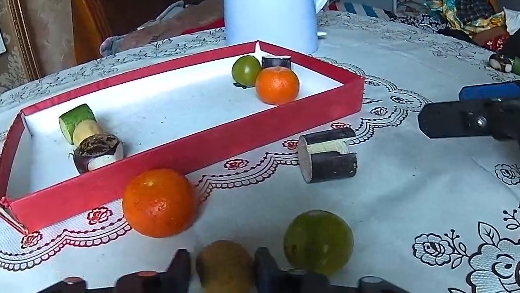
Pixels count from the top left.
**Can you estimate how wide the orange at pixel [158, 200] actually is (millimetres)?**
43 mm

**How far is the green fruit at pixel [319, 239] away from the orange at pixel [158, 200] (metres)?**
0.089 m

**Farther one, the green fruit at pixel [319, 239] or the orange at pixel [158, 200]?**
the orange

